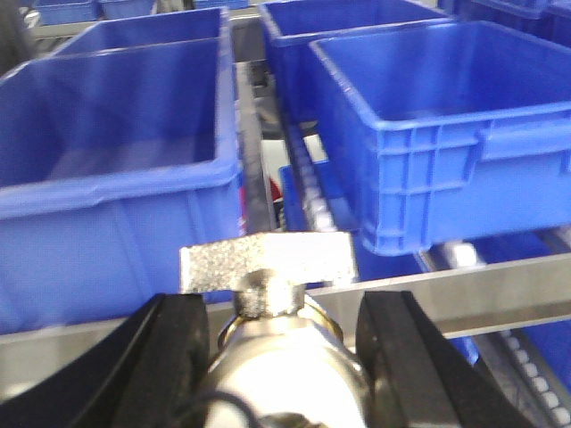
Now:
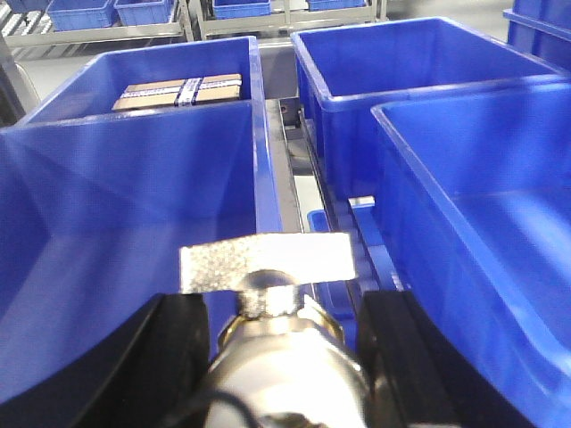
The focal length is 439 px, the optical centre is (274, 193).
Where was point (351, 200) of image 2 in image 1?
[300, 124]
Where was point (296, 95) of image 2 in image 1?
[263, 58]
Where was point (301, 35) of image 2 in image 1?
[265, 4]
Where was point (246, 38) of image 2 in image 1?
[219, 8]
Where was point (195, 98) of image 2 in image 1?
hidden
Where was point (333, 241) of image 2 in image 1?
on the gripper
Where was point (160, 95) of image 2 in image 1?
hidden
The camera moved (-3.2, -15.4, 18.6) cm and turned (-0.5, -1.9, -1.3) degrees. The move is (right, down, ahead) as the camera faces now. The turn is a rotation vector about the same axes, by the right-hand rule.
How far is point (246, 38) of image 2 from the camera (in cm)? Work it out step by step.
Same point in image 1: (219, 8)
Lens distortion: small
Without the rotation = (219, 8) rotated by (0.5, 1.9, 1.3) degrees = (238, 3)
Parallax in y = 3 - 38 = -35 px
Pixels from centre = 3 - 193 = -190 px
Depth = (focal length × move down - pixels from centre × move ahead) / parallax = (439 × (-15.4) - (-190) × 18.6) / (-35) = (-6760.6 - (-3534)) / (-35) = -3226.6 / (-35) = 92.2 cm
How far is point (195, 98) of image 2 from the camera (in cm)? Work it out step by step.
Same point in image 1: hidden, so can't triangulate
Depth by eye ≈ 84.8 cm
